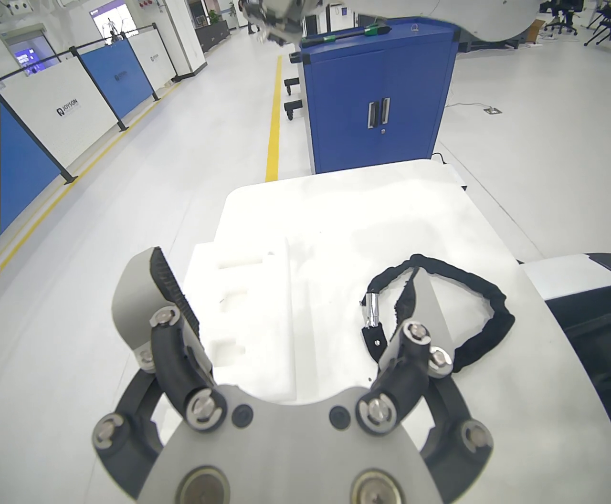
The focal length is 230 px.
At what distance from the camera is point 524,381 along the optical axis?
27.2cm

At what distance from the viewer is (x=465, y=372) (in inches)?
11.60

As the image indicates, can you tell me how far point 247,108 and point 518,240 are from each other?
10.113ft

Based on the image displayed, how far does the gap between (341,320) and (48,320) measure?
6.131 feet

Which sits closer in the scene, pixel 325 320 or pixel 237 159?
pixel 325 320

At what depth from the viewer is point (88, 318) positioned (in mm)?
1265

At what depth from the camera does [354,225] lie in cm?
50.6

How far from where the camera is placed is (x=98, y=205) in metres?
2.072

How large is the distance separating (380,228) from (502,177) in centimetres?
154.4

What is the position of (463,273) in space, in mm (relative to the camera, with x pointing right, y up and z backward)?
(277, -29, -360)

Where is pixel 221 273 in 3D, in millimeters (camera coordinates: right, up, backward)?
(-138, -34, -446)

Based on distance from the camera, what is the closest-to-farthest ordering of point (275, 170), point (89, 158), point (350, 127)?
point (350, 127) → point (275, 170) → point (89, 158)

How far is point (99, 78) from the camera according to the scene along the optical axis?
9.594ft

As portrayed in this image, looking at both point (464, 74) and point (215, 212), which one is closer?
point (215, 212)

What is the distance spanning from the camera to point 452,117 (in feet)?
6.421

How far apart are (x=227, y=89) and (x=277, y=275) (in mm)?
4338

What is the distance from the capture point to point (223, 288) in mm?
422

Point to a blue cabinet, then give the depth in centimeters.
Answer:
(376,95), 95.9 centimeters

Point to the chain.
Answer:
[496,298]
